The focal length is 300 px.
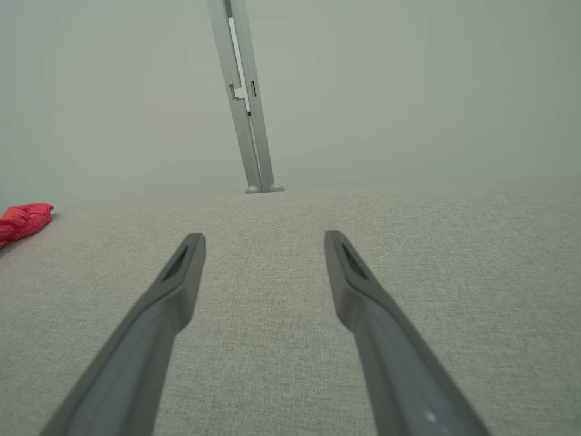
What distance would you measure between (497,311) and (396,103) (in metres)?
0.550

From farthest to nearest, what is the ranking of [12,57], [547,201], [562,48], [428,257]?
[12,57]
[562,48]
[547,201]
[428,257]

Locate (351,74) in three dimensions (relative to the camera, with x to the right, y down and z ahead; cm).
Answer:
(12.9, -30.5, 65.0)

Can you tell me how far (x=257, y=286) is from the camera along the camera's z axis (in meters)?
0.274

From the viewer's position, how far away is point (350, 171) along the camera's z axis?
0.764 meters

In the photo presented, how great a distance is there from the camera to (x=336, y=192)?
1.417 ft

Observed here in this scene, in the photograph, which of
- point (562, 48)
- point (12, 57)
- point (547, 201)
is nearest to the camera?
point (547, 201)

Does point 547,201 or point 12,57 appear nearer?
point 547,201

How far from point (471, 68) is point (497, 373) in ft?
2.074

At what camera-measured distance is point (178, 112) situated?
2.362 feet

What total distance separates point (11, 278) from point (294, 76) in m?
0.626

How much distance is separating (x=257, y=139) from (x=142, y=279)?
1.719 ft

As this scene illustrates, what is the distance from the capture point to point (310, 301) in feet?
0.830

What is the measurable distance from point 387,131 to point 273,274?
1.788 feet

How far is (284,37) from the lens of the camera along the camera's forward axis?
62.3cm

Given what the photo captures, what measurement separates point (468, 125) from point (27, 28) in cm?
105.6

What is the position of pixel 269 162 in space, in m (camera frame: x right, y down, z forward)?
(-0.055, -0.144, 0.774)

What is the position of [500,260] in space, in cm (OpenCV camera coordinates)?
(17.9, 3.6, 27.6)

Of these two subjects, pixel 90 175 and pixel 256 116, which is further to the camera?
pixel 90 175

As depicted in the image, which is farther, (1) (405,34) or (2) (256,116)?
(2) (256,116)

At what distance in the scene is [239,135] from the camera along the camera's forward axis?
74.1 centimetres

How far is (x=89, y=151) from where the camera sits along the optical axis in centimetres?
79.0

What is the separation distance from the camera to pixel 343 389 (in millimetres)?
192
